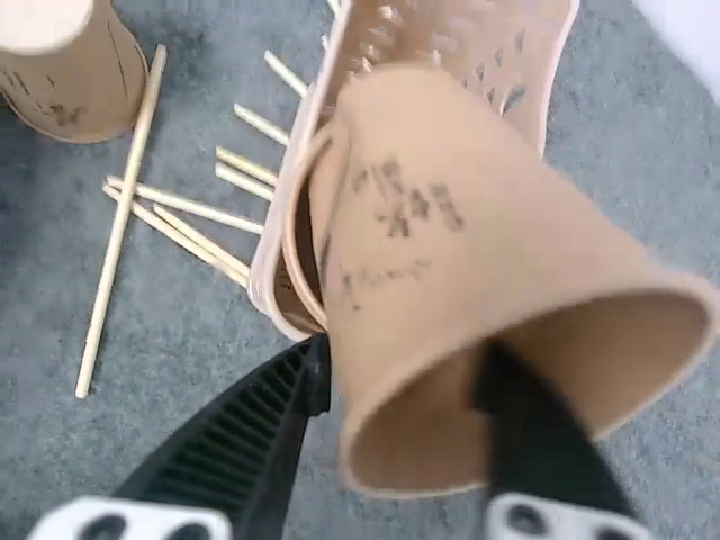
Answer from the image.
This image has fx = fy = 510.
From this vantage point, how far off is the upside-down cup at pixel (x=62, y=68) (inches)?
approximately 8.8 in
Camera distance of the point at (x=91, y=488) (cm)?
approximately 27.6 cm
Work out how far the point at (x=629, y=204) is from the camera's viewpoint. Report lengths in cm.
approximately 39.1 cm
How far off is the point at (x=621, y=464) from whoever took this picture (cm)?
approximately 37.2 cm
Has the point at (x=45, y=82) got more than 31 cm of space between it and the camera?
nope
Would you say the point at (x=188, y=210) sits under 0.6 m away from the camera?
yep
